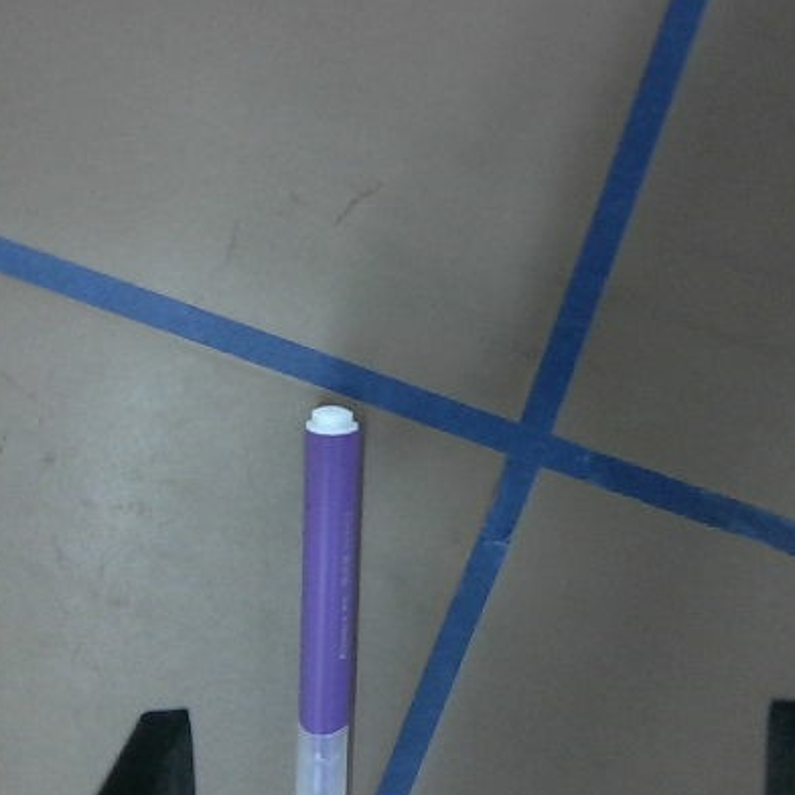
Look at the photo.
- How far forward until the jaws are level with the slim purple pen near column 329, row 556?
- Approximately 11.4 cm.
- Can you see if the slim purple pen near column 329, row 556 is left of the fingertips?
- Yes.
